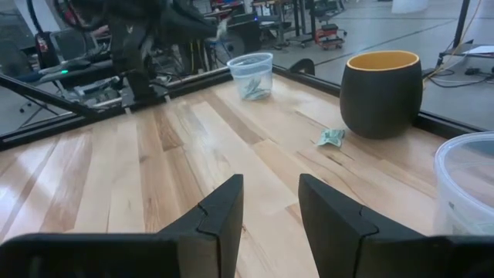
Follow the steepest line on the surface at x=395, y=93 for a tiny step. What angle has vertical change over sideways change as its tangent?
84 degrees
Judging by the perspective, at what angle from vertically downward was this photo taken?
60 degrees
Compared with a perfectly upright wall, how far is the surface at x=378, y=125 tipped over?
13 degrees
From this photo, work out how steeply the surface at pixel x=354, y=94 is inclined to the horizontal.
85 degrees
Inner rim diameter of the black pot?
3.1 inches
